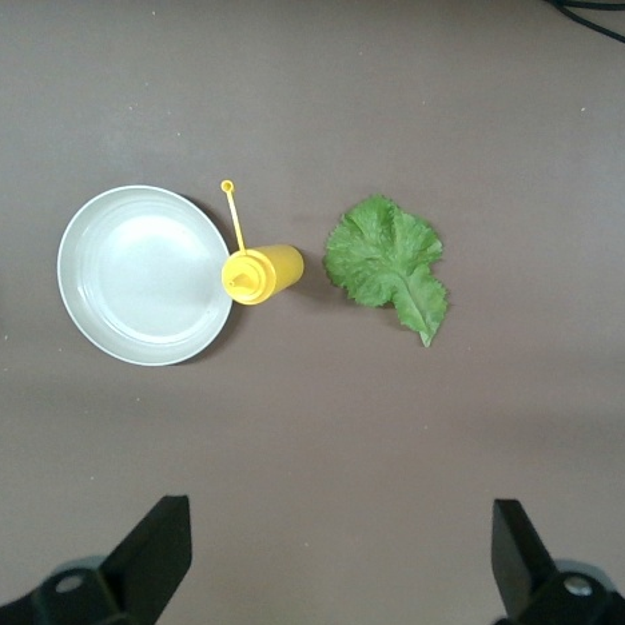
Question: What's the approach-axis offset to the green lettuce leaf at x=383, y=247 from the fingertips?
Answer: 0.409 meters.

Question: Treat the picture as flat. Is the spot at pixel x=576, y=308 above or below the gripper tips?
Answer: Above.

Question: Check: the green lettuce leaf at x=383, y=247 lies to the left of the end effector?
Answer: Nope.

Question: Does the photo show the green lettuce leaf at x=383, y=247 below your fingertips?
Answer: Nope.

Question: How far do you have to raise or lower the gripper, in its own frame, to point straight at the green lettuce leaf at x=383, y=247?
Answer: 0.094 meters up.

